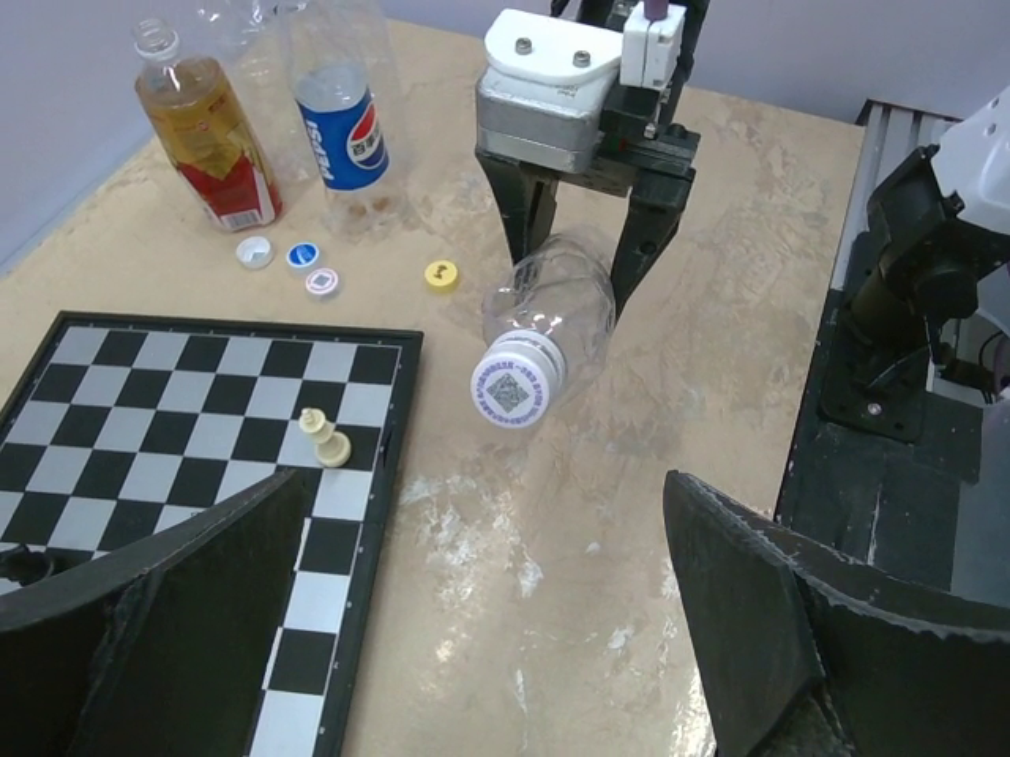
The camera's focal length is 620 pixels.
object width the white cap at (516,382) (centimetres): 2.8
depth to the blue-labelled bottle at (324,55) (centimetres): 43.3
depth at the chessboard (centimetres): 46.1
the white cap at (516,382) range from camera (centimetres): 21.3
